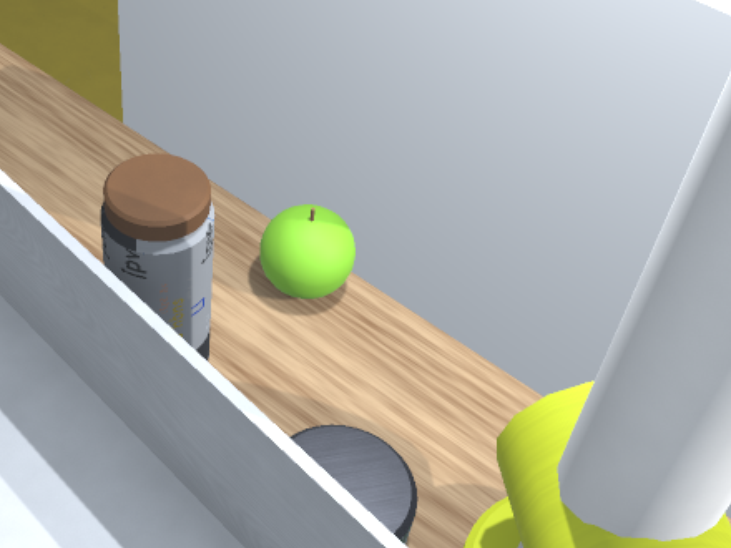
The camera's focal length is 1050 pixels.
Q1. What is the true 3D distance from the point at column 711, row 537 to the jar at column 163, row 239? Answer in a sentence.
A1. Measured point to point, the point at column 711, row 537 and the jar at column 163, row 239 are 28.9 cm apart.

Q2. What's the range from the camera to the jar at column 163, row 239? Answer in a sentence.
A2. The depth of the jar at column 163, row 239 is 53.7 cm.

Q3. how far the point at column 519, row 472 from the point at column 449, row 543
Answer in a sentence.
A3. Taking depth into account, the point at column 519, row 472 and the point at column 449, row 543 are 11.1 cm apart.

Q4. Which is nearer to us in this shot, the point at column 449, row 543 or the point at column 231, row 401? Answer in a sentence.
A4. Out of the point at column 449, row 543 and the point at column 231, row 401, closest to the camera is the point at column 231, row 401.

